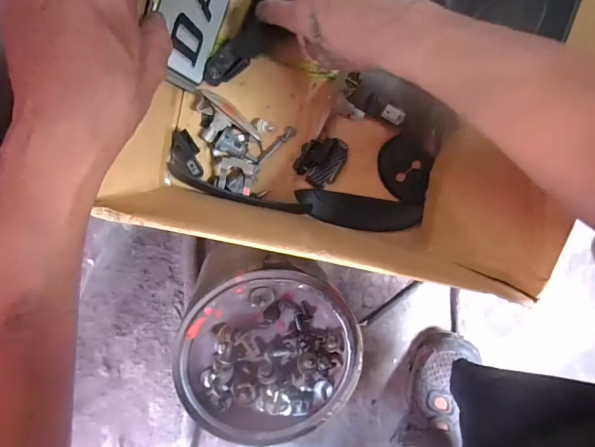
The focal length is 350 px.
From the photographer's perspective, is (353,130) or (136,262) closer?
(353,130)

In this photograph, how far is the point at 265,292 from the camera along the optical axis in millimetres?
297

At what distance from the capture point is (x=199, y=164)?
421mm

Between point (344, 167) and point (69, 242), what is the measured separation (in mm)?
308

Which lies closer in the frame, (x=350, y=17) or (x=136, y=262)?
(x=350, y=17)

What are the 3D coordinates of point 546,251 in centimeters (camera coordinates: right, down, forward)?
(18.9, 2.1, 26.1)

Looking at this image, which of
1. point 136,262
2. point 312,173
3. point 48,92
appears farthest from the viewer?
point 136,262

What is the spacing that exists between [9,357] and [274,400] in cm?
21.2

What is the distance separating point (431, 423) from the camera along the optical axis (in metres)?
0.50

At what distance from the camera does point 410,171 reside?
0.43 m

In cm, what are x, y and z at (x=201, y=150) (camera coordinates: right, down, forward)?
(-11.4, -8.7, 42.1)

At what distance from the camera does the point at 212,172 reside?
0.43 metres

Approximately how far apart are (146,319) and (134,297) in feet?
0.11

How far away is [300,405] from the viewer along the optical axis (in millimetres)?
323

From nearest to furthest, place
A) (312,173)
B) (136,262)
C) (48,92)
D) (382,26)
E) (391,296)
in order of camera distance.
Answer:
(48,92), (382,26), (312,173), (136,262), (391,296)

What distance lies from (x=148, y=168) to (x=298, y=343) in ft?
0.74

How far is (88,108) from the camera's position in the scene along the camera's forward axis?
192 mm

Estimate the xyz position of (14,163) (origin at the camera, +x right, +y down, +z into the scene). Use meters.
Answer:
(-0.145, -0.031, 0.183)

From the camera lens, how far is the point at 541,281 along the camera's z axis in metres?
0.26

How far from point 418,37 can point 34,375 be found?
1.050 ft

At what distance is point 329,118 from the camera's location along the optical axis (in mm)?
406

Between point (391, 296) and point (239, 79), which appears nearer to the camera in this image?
point (239, 79)

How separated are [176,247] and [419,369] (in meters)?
0.39
